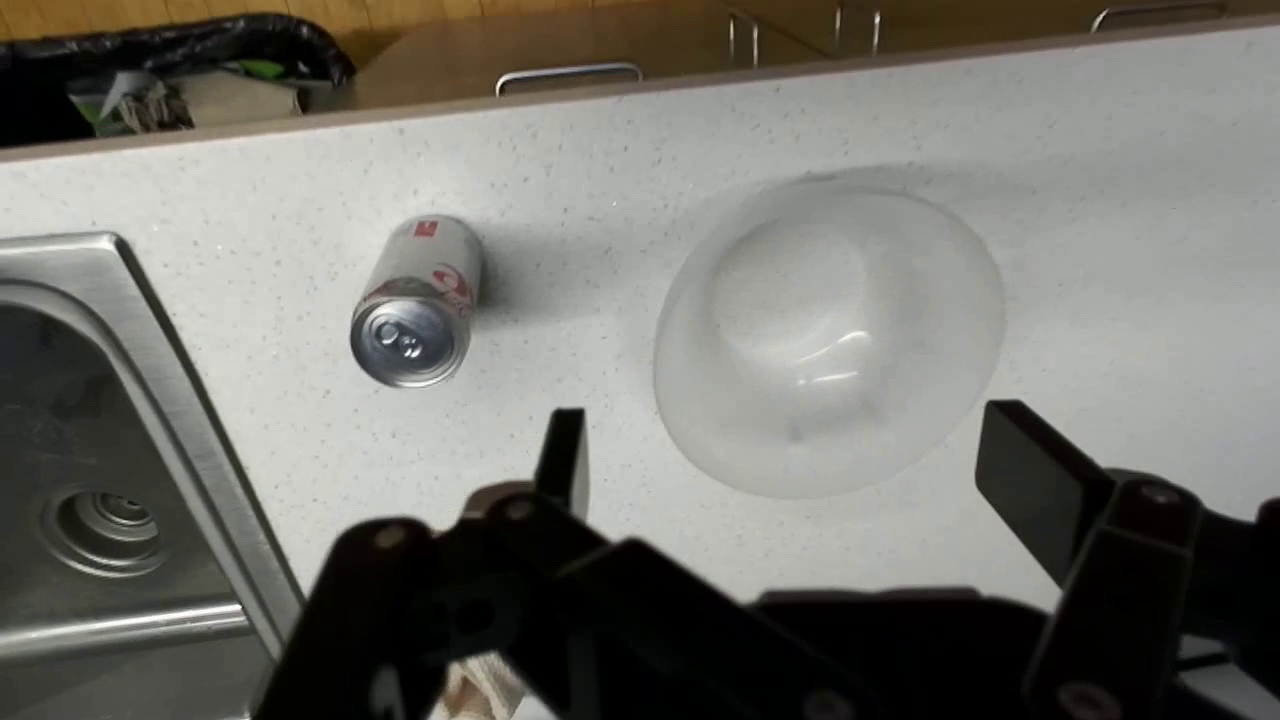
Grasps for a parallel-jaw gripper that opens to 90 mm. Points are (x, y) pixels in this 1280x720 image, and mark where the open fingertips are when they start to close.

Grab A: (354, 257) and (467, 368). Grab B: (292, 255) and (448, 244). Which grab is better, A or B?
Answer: A

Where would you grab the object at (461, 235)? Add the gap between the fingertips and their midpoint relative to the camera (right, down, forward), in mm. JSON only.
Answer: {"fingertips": [[341, 287], [491, 336]], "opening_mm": 77, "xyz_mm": [-118, -20, 376]}

